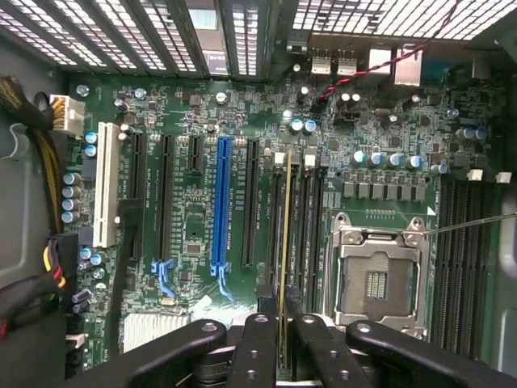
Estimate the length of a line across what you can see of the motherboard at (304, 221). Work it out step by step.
Real size ≈ 27.3 cm
Edges: (65, 221), (440, 221)
Size in pixels = 440 - 65 = 375 px
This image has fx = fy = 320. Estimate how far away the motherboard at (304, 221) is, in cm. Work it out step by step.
Distance = focal length * real size / size in pixels = 320 * 27.3 / 375 = 23.3 cm
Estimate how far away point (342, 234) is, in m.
0.229
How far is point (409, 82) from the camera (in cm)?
20.4
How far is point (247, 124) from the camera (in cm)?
23.2
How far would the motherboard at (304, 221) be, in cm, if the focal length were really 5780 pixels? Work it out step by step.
Distance = focal length * real size / size in pixels = 5780 * 27.3 / 375 = 420.8 cm
